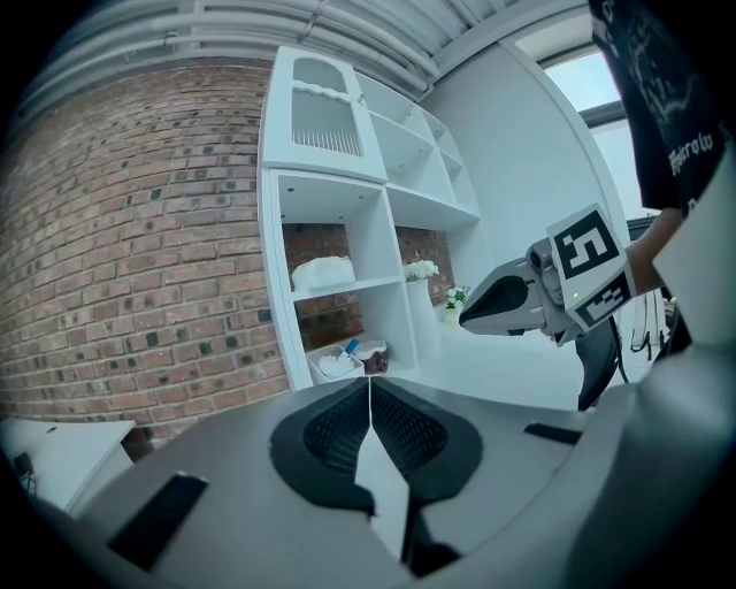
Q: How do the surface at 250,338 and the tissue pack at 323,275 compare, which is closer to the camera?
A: the tissue pack at 323,275
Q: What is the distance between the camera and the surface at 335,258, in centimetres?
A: Roughly 30.9 centimetres.
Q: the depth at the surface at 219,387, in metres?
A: About 0.404 metres from the camera.
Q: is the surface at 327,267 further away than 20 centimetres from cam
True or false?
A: true
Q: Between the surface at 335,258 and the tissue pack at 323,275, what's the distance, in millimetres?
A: About 41 millimetres.
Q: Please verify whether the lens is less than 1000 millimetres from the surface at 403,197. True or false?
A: true
